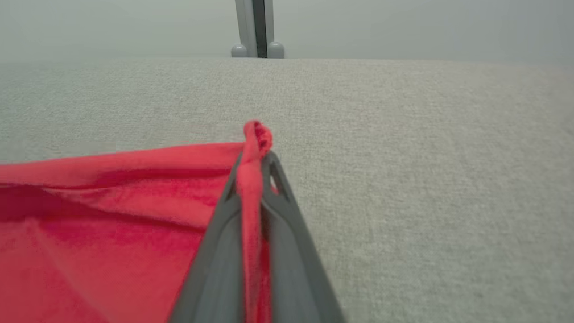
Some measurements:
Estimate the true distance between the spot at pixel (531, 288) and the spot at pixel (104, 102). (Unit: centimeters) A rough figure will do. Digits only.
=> 32
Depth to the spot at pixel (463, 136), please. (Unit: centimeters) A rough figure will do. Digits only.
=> 20
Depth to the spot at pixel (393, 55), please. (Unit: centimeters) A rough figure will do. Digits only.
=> 62
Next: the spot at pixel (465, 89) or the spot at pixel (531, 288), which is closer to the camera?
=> spot at pixel (531, 288)
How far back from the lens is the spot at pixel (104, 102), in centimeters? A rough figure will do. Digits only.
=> 24
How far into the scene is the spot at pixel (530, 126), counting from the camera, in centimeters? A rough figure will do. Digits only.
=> 21
